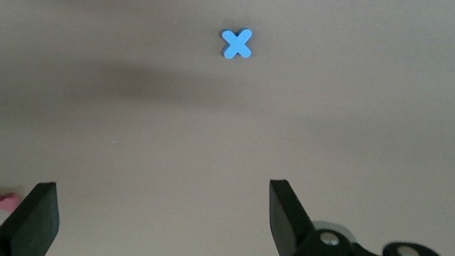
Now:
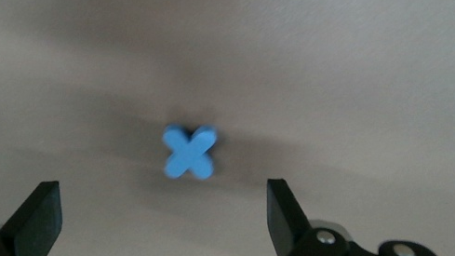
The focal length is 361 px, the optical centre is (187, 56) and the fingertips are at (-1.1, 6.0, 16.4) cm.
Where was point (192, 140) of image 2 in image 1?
[239, 35]
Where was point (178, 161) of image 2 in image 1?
[231, 48]
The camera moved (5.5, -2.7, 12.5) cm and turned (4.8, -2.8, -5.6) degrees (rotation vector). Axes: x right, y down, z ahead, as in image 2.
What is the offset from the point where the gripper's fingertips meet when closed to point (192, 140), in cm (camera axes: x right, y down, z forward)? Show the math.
Match in image 1: (239, 35)
Lens distortion: small
With the camera's turn undone = (239, 35) rotated by (-4.8, 2.8, 5.6) degrees = (257, 71)
Parallax in y = 71 − 140 = -69 px
Pixels from centre = 71 − 56 = 15 px
Depth = (focal length × move down − pixels from centre × move ahead) ÷ parallax = (361 × (-2.7) − 15 × 12.5) ÷ (-69) = (-974.7 − 187.5) ÷ (-69) = -1162.2 ÷ (-69) = 16.8 cm
Right of the camera = (x − centre x) × depth ÷ focal length = (192 − 187) × 16.8 ÷ 361 = 0.2 cm
Down from the camera = (y − centre y) × depth ÷ focal length = (140 − 56) × 16.8 ÷ 361 = 3.9 cm
From the fingertips = (right, down, depth) − fingertips = (0.2, 3.9, 16.8) − (-1.1, 6.0, 16.4) = (1.3, -2.1, 0.4) cm
Between the fingers? no
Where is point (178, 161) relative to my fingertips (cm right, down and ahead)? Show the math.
Match in image 1: (231, 48)
Lens distortion: small
With the camera's turn undone = (231, 48) rotated by (-4.8, 2.8, 5.6) degrees = (248, 84)
Parallax in y = 84 − 161 = -77 px
Pixels from centre = 84 − 56 = 28 px
Depth = (focal length × move down − pixels from centre × move ahead) ÷ parallax = (361 × (-2.7) − 28 × 12.5) ÷ (-77) = (-974.7 − 350) ÷ (-77) = -1324.7 ÷ (-77) = 17.2 cm
Right of the camera = (x − centre x) × depth ÷ focal length = (178 − 187) × 17.2 ÷ 361 = -0.4 cm
Down from the camera = (y − centre y) × depth ÷ focal length = (161 − 56) × 17.2 ÷ 361 = 5.0 cm
From the fingertips = (right, down, depth) − fingertips = (-0.4, 5.0, 17.2) − (-1.1, 6.0, 16.4) = (0.7, -1.0, 0.8) cm
Between the fingers? maybe
